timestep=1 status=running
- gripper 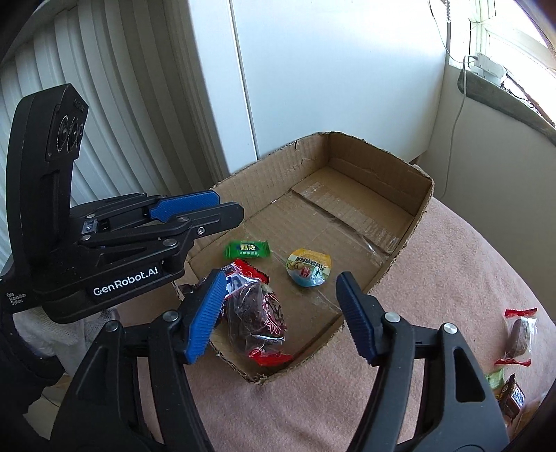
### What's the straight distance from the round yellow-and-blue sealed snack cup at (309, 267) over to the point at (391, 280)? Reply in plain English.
The round yellow-and-blue sealed snack cup at (309, 267) and the point at (391, 280) sit about 8.9 cm from each other.

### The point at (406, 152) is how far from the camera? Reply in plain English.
As far as I can tell, the point at (406, 152) is 48.5 cm from the camera.

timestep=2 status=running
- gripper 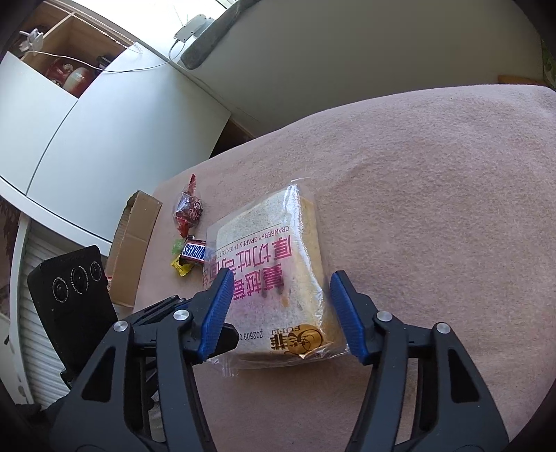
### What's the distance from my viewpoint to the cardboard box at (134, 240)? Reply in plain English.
The camera's distance to the cardboard box at (134, 240) comes out to 36.6 cm.

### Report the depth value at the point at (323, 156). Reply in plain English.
From where the picture was taken, the point at (323, 156) is about 16.9 cm away.

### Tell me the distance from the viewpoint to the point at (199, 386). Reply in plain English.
From where the picture was taken, the point at (199, 386) is about 15.1 cm away.

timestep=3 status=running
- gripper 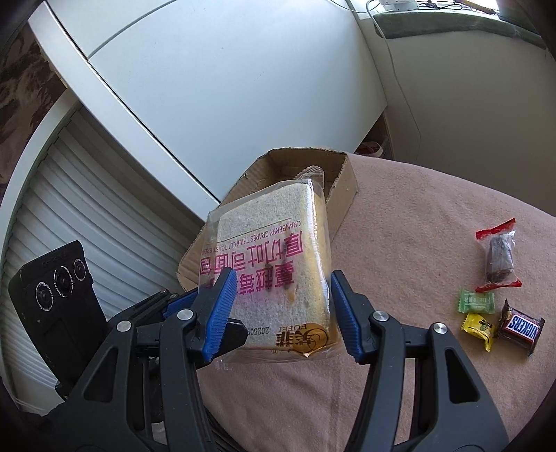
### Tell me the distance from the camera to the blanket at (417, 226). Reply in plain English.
Relative to the camera, the blanket at (417, 226) sits at a depth of 21.5 cm.

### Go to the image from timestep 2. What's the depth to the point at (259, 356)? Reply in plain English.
Seen from the camera, the point at (259, 356) lies at a depth of 9.3 cm.

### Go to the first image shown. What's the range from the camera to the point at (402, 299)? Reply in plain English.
Seen from the camera, the point at (402, 299) lies at a depth of 17.4 cm.

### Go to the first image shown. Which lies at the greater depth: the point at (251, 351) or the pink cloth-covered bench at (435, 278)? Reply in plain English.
Between the point at (251, 351) and the pink cloth-covered bench at (435, 278), the more distant from the lens is the pink cloth-covered bench at (435, 278).

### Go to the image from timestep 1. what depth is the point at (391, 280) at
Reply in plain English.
The range from the camera to the point at (391, 280) is 19.0 cm.

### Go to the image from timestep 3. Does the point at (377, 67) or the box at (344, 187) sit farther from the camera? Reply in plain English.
Looking at the point at (377, 67) and the box at (344, 187), the one further back is the point at (377, 67).

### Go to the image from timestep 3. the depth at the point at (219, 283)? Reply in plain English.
The point at (219, 283) lies at roughly 9.8 cm from the camera.

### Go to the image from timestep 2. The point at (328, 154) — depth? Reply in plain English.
The point at (328, 154) sits 16.6 cm from the camera.

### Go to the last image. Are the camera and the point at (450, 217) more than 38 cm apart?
no

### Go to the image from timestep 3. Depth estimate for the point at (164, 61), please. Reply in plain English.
The z-distance from the camera to the point at (164, 61) is 20.4 cm.

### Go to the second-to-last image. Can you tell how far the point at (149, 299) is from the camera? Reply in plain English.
Looking through the camera, the point at (149, 299) is about 29.4 cm away.

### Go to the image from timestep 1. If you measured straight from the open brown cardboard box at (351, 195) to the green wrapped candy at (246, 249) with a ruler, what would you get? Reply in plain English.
The open brown cardboard box at (351, 195) and the green wrapped candy at (246, 249) are 15.1 cm apart.

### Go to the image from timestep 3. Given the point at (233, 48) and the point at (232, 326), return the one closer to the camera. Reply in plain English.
Depth-wise, of the point at (233, 48) and the point at (232, 326), the nearer is the point at (232, 326).

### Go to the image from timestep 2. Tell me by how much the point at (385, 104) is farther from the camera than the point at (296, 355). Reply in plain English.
Behind the point at (296, 355), at a greater camera distance, sits the point at (385, 104), by 6.1 cm.

